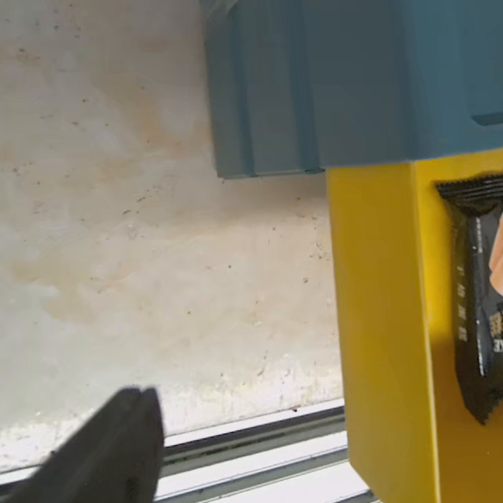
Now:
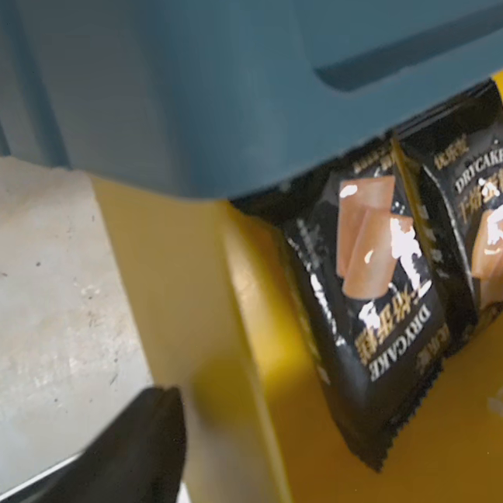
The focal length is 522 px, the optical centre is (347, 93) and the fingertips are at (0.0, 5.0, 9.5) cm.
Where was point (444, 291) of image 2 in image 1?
out of view
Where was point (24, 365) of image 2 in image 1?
[207, 339]
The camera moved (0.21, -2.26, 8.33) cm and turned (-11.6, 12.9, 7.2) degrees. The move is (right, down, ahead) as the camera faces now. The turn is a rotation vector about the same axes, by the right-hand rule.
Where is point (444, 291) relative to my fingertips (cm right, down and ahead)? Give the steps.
Same point in image 1: out of view, so can't triangulate
Depth ≈ 16.8 cm
Right of the camera ≈ 3.1 cm
Down from the camera ≈ 5.9 cm
Offset = (right, down, depth) − fingertips = (3.1, 5.9, 16.8) − (0.0, 5.0, 9.5) = (3.1, 0.9, 7.3) cm
Between the fingers? no
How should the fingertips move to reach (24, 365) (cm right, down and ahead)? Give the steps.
Same point in image 1: (207, 339)
Lens distortion: small
With the camera's turn undone = (207, 339) rotated by (11.6, -12.9, -7.2) degrees = (114, 256)
Disparity in y = 256 − 365 = -109 px
Pixels from centre = 256 − 93 = 163 px
Depth = (focal length × move down − pixels from centre × move ahead) / disparity = (522 × (-2.26) − 163 × 8.33) / (-109) = (-1179.72 − 1357.79) / (-109) = -2537.51 / (-109) = 23.3 cm
Right of the camera ≈ -14.5 cm
Down from the camera ≈ 11.4 cm
Offset = (right, down, depth) − fingertips = (-14.5, 11.4, 23.3) − (0.0, 5.0, 9.5) = (-14.5, 6.4, 13.8) cm
Between the fingers? no
